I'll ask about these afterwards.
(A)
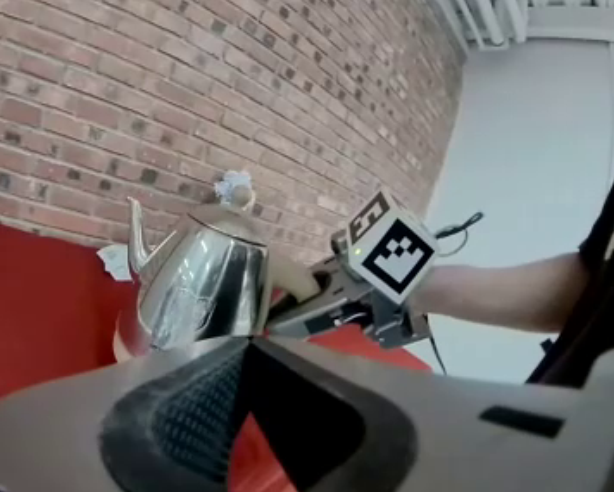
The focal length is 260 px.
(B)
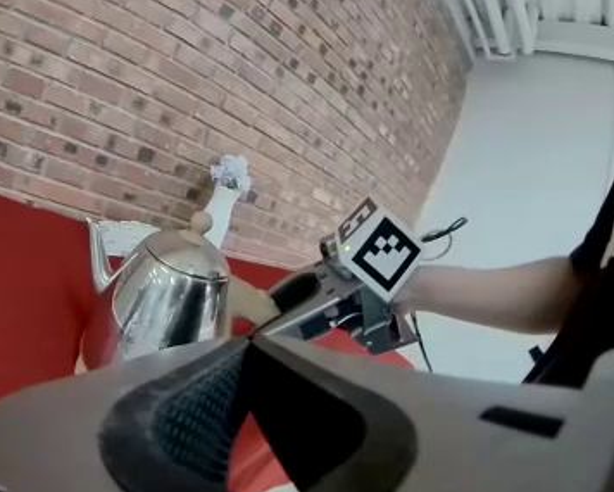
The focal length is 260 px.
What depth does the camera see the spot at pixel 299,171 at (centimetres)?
94.7 cm.

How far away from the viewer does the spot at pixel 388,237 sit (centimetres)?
24.4 cm.

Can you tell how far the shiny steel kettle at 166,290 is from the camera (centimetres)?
21.9 cm.

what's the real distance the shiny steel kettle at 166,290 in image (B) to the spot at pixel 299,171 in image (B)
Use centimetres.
80.2 cm.

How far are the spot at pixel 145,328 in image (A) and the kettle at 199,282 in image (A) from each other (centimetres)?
7.2 cm.

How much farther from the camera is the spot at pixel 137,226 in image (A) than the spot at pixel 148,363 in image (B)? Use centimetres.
17.4 cm.

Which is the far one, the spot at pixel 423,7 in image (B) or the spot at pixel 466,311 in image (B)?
The spot at pixel 423,7 in image (B).

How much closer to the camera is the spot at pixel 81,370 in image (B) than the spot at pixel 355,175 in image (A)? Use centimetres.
92.7 cm.

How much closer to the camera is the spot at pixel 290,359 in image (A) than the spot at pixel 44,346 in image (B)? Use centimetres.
11.6 cm.

